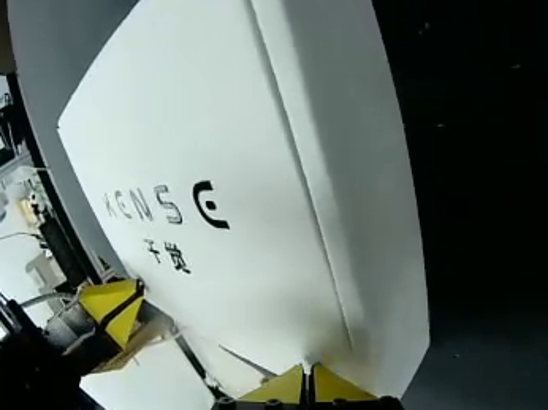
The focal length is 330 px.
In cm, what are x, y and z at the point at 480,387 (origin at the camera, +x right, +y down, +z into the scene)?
(8.1, 7.0, 9.8)

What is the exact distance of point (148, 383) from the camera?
10.828ft

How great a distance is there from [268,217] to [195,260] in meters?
0.051

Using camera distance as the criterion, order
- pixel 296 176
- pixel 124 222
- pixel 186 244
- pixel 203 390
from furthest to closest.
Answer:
1. pixel 203 390
2. pixel 124 222
3. pixel 186 244
4. pixel 296 176

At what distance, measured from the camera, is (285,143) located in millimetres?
65

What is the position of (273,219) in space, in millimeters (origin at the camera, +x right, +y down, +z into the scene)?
(0, 3, 78)

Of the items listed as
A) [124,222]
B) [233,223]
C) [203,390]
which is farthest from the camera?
[203,390]

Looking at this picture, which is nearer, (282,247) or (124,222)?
(282,247)

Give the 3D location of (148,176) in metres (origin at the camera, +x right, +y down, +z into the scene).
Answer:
(-0.045, -0.011, 0.112)

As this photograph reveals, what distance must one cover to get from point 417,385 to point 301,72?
13.7 cm

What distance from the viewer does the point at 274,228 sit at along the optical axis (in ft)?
0.262

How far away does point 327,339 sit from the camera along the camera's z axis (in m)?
0.089

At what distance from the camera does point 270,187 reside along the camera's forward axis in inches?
2.91

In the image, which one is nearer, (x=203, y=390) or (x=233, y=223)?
(x=233, y=223)

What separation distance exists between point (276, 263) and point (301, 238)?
0.015 m

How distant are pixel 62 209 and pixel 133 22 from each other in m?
1.340

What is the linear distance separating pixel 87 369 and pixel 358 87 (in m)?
0.236

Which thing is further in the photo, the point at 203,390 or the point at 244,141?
the point at 203,390

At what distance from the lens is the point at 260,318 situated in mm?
108

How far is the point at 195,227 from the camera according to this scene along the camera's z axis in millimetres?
105

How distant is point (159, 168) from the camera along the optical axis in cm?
10.4

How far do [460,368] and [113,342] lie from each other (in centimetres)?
20.2

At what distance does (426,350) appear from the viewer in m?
0.106
